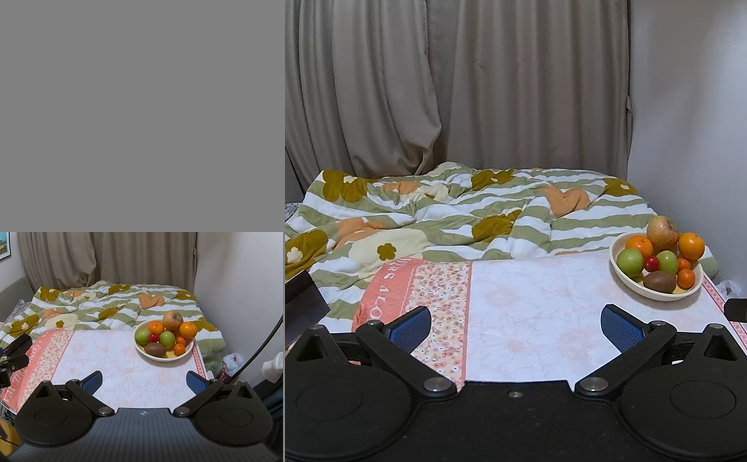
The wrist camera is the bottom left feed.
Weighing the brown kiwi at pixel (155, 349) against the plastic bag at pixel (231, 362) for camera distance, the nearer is the brown kiwi.
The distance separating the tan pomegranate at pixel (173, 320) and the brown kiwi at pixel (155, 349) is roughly 12cm.
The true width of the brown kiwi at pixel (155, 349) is 4cm.
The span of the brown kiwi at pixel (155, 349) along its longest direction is 6cm.
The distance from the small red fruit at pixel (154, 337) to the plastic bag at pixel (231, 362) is 63cm.
